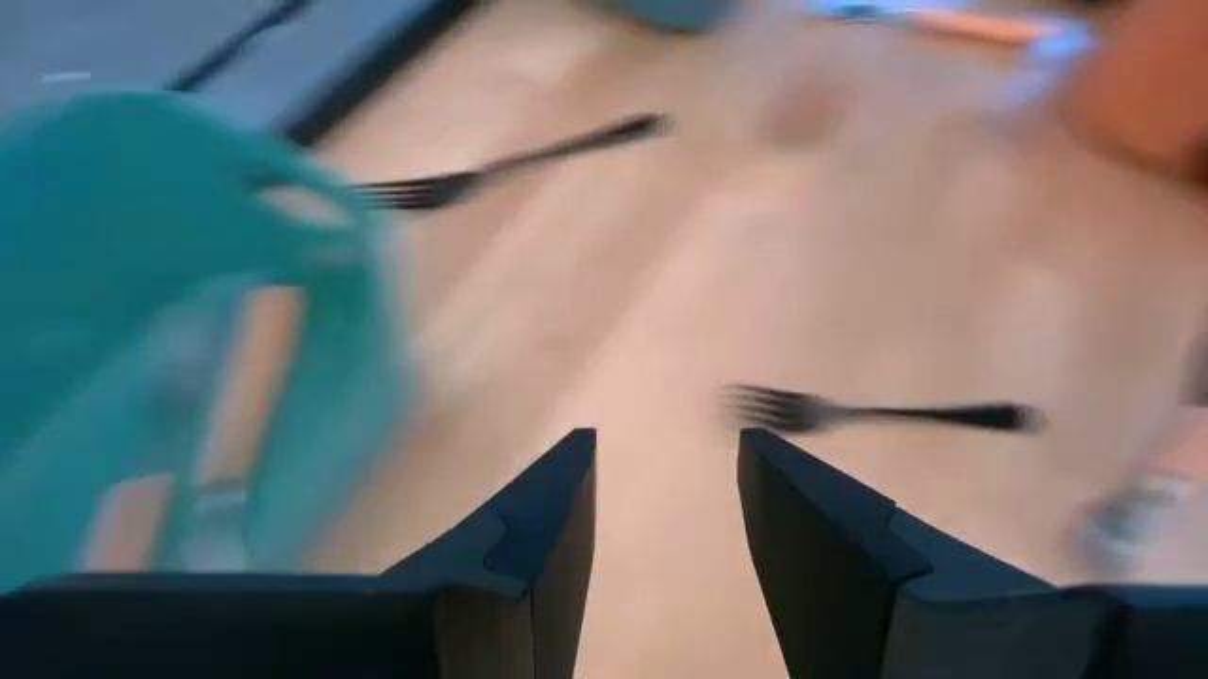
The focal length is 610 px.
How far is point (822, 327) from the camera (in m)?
0.360
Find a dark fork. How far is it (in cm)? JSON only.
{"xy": [786, 412], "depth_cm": 33.4}
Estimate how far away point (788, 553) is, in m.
0.083
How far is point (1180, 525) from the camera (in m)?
0.316
